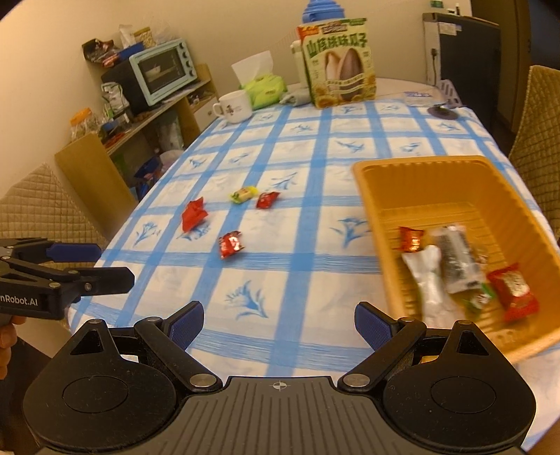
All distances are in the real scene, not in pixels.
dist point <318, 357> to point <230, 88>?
Roughly 1561 mm.
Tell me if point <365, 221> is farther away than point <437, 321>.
yes
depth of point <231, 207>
I'd estimate 420 mm.
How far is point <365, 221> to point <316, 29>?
roughly 508 mm
